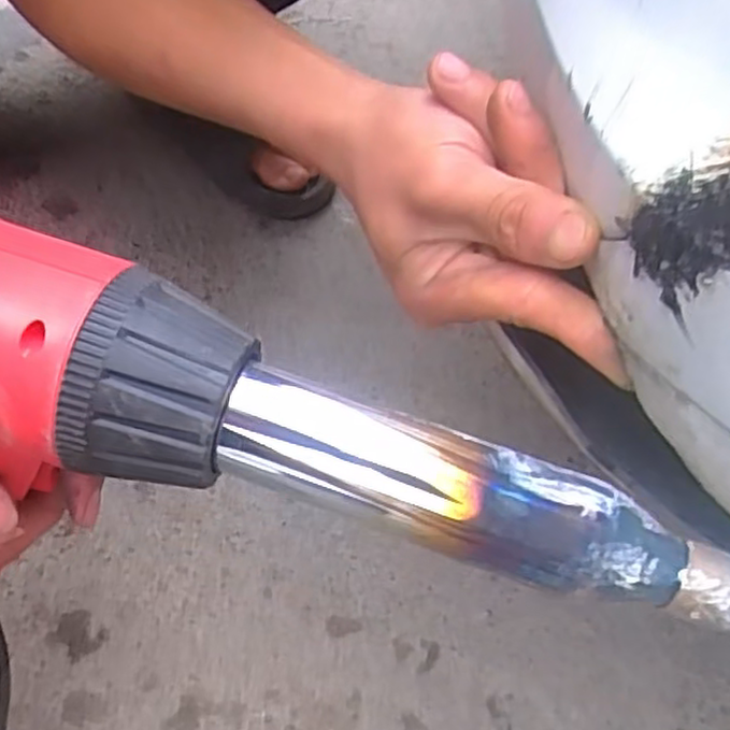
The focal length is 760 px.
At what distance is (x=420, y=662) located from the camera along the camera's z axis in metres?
0.472

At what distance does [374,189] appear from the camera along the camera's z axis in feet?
0.904

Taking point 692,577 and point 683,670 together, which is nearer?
point 692,577

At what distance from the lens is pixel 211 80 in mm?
328

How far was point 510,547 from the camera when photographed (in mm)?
191

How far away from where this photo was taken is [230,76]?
320 millimetres

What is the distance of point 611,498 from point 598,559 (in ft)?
0.051

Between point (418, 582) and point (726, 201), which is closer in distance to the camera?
point (726, 201)

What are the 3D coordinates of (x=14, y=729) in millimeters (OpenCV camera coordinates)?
(-203, 211, 404)

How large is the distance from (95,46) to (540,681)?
0.439 meters

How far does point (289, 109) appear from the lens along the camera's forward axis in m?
0.305

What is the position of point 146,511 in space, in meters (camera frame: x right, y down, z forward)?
(-0.150, 0.100, 0.497)

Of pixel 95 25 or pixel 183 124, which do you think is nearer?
pixel 95 25

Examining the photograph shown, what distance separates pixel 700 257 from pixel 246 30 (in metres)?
0.225

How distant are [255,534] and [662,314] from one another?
1.140 ft

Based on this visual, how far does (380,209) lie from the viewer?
10.92 inches

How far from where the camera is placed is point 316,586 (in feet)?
1.600

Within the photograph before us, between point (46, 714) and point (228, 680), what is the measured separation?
10.8 centimetres

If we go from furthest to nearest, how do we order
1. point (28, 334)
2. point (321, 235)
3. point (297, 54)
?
point (321, 235), point (297, 54), point (28, 334)

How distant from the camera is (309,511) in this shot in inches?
20.33

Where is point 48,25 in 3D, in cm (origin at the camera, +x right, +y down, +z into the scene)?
(-15.9, -17.0, 37.2)

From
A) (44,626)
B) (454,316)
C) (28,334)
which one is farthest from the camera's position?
(44,626)

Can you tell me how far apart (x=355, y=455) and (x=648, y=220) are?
0.312 ft
